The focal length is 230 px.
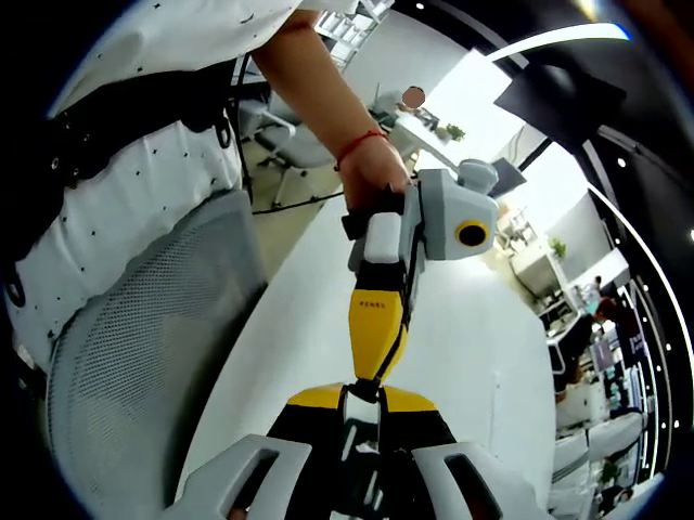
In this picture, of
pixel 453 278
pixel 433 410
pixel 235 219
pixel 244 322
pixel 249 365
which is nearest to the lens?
pixel 433 410

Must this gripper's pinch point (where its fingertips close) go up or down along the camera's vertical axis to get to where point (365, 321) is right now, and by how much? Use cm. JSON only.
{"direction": "up", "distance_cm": 4.0}

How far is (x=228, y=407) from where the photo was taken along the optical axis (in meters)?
0.217

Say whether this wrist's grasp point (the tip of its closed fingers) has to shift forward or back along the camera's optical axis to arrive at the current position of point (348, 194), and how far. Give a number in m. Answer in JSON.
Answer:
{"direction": "forward", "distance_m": 0.104}

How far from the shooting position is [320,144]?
1379 millimetres

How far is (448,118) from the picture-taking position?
119.94 inches

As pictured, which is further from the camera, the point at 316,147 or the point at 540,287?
the point at 540,287

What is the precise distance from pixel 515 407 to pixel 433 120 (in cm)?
322.2

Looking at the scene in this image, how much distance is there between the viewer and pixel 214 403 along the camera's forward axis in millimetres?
210

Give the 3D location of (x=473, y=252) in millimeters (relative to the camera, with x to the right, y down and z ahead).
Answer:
(99, -22, 182)

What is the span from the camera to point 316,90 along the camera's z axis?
7.34 inches

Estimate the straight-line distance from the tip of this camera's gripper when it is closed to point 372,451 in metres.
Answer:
0.191

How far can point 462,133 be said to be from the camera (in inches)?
95.06

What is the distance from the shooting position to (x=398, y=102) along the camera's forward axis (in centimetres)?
244.2

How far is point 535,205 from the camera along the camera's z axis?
3.632 meters

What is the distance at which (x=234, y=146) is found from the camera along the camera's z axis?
187 millimetres

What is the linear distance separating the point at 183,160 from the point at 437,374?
0.492 meters

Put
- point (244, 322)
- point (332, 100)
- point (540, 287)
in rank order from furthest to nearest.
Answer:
1. point (540, 287)
2. point (244, 322)
3. point (332, 100)

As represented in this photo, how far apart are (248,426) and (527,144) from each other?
5.036 meters

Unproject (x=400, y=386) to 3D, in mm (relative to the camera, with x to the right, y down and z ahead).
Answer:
(72, 184, 357)

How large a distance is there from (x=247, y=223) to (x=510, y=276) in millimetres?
3964

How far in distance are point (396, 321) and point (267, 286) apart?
0.283 meters

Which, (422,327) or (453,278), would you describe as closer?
(422,327)

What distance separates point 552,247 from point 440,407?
4569 mm

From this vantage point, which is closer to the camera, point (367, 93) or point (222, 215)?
point (222, 215)

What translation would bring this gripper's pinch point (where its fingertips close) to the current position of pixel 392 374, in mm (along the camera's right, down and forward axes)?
(52, 100, 235)

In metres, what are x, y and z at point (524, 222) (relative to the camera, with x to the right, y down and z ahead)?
(3.159, -1.060, 3.483)
